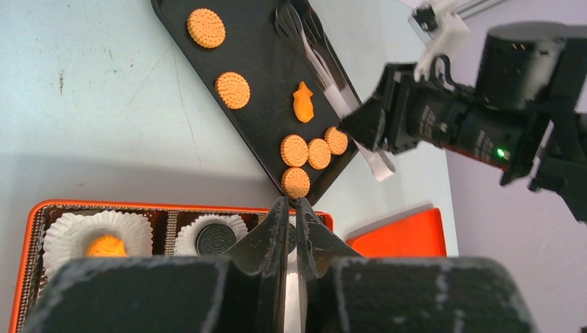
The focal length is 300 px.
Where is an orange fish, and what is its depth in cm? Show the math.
Position in the image: (302, 102)
Edges: (301, 81), (304, 122)
Size in the image = sqrt((304 - 301)^2 + (122 - 81)^2) = 41 px
Real size: about 6.6 cm
Depth = focal length * real size / size in the image = 300 * 6.6 / 41 = 48.3 cm
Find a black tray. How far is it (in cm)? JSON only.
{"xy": [253, 55], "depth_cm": 42.4}
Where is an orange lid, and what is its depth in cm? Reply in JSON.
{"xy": [410, 237], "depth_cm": 62.8}
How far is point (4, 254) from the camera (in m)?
0.249
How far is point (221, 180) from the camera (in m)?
0.377
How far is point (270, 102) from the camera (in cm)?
43.4
